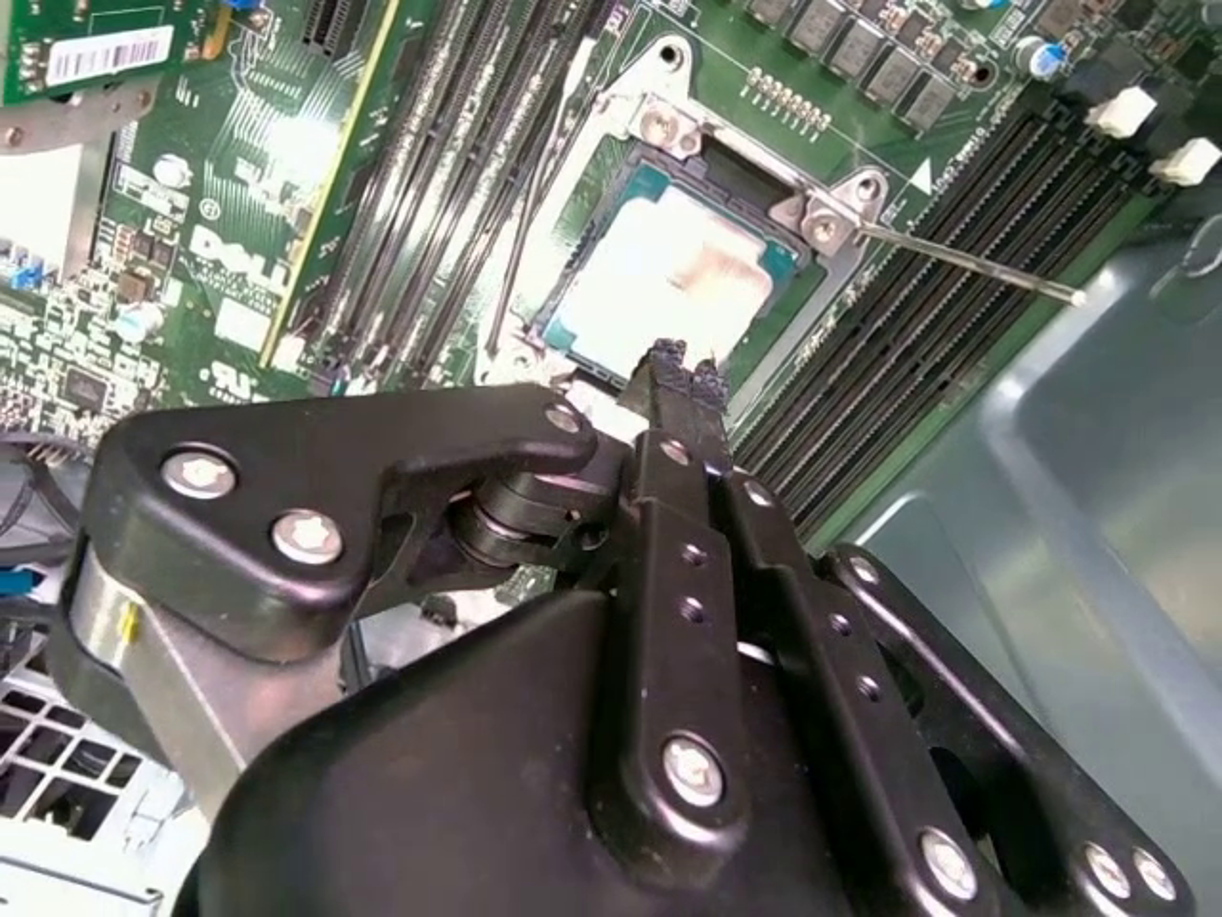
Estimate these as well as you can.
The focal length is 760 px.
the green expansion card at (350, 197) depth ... 17.2 cm
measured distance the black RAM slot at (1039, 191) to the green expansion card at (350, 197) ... 16.0 cm
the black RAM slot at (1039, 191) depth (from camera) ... 17.7 cm
